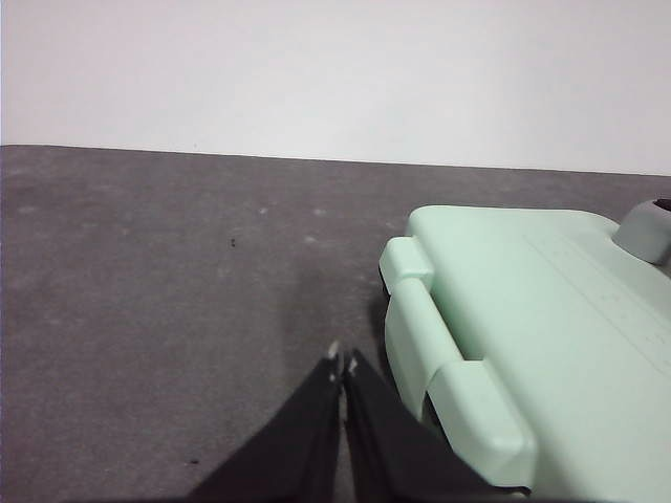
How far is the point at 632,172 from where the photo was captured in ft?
2.68

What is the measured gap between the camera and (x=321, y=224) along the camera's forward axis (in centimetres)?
51.7

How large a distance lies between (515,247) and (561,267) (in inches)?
1.20

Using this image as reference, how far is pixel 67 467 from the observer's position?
239 mm

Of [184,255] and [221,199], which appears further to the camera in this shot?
[221,199]

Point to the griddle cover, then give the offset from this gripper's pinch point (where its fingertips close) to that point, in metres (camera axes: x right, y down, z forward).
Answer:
[545, 315], offset (0.100, 0.002, 0.116)

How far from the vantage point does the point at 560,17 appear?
0.67 metres

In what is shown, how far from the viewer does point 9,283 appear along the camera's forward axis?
0.37 m

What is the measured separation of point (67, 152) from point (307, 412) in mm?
682

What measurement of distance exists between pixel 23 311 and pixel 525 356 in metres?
0.33

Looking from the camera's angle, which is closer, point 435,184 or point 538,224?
point 538,224

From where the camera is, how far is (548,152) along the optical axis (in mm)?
776

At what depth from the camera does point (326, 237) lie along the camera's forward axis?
0.49m

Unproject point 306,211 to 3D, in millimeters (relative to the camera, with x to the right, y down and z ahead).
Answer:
(-42, -47, 545)

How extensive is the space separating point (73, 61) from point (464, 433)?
655 millimetres

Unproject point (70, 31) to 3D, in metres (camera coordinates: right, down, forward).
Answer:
(-0.338, -0.274, 0.592)

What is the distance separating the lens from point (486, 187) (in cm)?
68.2

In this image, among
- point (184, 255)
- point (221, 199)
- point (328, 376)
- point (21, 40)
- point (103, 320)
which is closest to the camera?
point (328, 376)
